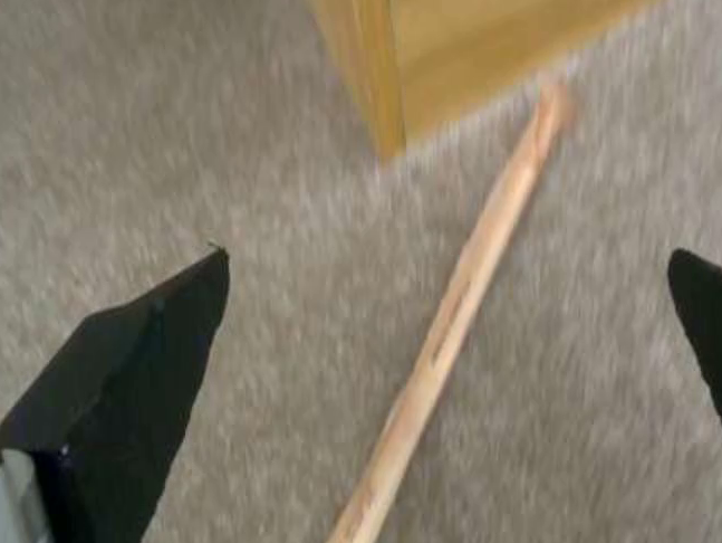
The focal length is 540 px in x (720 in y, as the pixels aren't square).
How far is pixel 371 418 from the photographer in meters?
0.253

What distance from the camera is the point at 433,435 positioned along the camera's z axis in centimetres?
24.4

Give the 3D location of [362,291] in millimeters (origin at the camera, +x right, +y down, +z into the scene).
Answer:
(1, 7, 263)

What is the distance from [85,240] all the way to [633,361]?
0.275m

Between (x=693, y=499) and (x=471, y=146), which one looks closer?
(x=693, y=499)

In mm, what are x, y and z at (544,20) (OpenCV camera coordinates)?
(96, -99, 278)

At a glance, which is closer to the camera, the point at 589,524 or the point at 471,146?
the point at 589,524

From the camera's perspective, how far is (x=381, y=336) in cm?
26.2

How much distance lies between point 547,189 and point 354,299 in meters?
0.109

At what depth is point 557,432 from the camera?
0.235m

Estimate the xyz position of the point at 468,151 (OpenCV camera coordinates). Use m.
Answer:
(0.058, -0.048, 0.289)

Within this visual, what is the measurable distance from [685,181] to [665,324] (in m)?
0.061

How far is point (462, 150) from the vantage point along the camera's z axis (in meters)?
0.289

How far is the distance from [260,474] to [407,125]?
14.4cm

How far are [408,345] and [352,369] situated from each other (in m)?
0.028

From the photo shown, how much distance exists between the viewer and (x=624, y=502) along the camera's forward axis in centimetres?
22.1

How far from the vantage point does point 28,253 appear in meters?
0.293

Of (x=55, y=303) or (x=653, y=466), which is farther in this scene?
(x=55, y=303)

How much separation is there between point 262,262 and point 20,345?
0.426ft

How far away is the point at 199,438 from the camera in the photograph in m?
0.257

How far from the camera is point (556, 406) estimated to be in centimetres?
23.8
